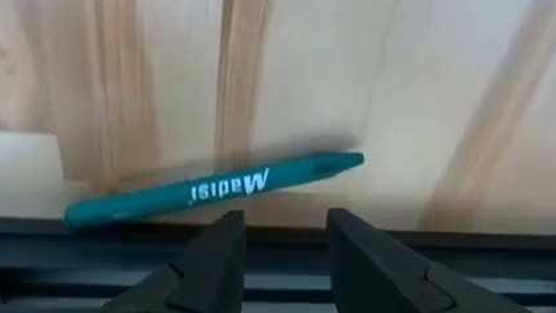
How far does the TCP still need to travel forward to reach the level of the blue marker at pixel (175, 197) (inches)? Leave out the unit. 0.6
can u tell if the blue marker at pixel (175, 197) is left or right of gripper left
